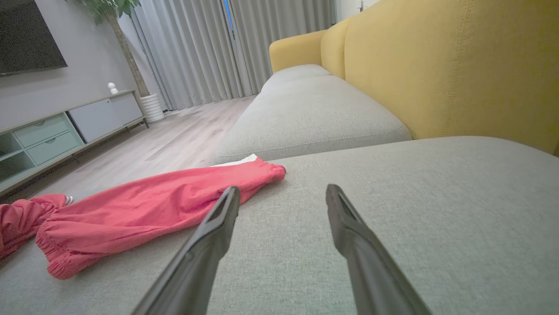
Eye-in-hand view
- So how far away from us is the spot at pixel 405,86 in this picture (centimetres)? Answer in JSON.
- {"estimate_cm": 59.2}
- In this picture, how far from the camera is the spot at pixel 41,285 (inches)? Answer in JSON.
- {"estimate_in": 8.9}
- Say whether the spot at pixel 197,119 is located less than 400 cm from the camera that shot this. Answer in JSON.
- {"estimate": true}
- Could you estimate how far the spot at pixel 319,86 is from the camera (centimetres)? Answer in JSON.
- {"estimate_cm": 102.4}
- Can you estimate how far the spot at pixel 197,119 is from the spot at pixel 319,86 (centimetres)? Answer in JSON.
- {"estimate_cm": 205.6}
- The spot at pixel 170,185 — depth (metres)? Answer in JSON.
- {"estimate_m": 0.320}
